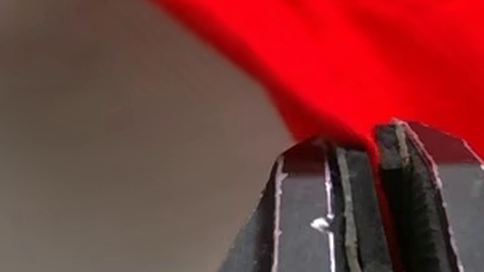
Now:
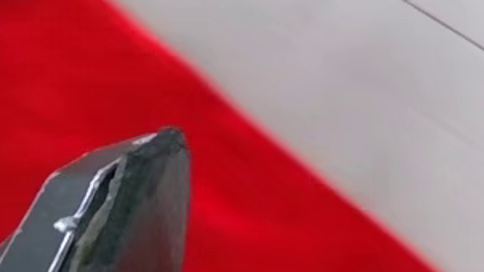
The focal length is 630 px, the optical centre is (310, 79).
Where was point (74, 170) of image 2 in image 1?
on the gripper
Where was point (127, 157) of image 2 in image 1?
on the gripper
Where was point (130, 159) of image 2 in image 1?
on the gripper
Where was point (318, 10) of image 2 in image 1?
out of view
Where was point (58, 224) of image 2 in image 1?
on the gripper
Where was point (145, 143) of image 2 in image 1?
on the gripper
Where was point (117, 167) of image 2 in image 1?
on the gripper
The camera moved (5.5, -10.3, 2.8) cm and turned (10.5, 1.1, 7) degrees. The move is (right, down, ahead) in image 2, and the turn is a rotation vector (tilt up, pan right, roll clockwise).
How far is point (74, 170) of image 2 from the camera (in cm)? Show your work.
Match in image 1: it moves with the camera, so can't triangulate
Estimated depth ~ 7.5 cm
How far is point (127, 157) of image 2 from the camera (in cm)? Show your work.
Match in image 1: it moves with the camera, so can't triangulate
Estimated depth ~ 7.8 cm
